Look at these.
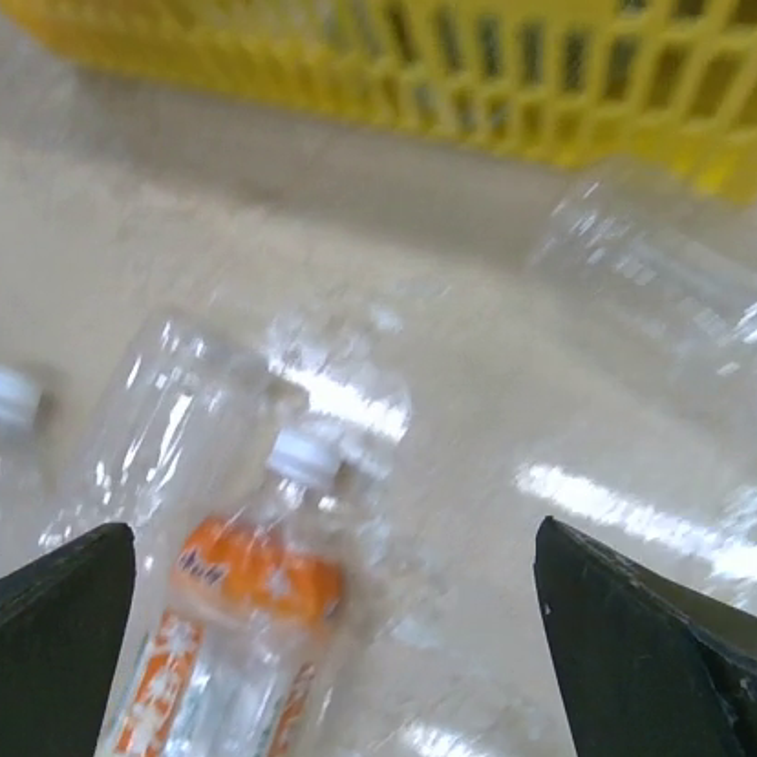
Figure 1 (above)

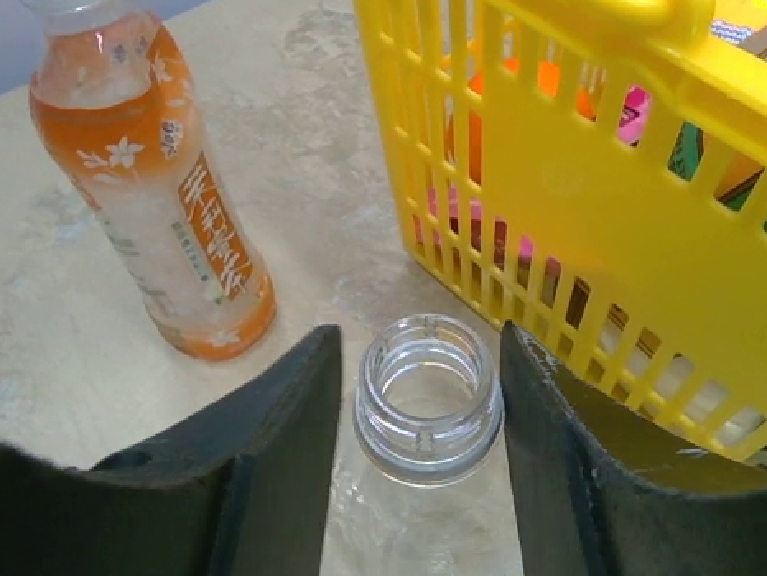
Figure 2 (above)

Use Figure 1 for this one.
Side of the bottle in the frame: left.
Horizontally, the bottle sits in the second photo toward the left.
